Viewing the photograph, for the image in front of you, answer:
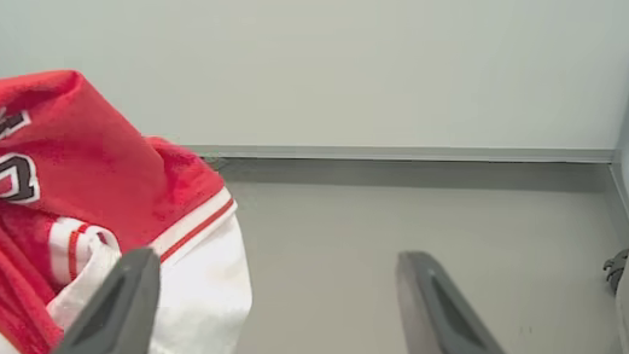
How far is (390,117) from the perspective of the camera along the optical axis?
0.808 metres

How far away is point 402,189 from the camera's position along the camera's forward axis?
2.892ft

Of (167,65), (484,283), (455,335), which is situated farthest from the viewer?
(167,65)

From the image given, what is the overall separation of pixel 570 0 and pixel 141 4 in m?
0.511

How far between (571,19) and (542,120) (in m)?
0.128

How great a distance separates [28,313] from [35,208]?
4.3 centimetres

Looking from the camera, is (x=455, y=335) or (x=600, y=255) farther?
(x=600, y=255)

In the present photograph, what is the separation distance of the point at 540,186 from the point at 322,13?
38.7 cm

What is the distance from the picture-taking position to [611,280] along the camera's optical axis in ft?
2.218

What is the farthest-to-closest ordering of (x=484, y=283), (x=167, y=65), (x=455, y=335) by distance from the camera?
(x=167, y=65) > (x=484, y=283) > (x=455, y=335)

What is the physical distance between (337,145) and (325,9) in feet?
0.637

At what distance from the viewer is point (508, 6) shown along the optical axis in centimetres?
70.3

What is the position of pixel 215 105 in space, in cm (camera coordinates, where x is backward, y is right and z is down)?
(-84.0, -14.1, -10.0)

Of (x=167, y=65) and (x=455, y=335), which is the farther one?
(x=167, y=65)

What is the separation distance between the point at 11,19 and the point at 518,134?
27.86 inches

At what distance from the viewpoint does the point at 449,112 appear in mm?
790

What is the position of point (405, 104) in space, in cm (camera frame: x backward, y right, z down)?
(-79.1, 11.6, -9.2)

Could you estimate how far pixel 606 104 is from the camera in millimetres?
750

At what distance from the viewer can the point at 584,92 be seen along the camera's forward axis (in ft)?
2.445

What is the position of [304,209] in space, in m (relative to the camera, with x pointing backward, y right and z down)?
(-0.864, -0.015, 0.049)

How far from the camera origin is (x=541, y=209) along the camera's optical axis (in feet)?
2.674

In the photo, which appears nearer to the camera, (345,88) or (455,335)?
(455,335)

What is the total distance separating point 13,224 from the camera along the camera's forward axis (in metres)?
0.231
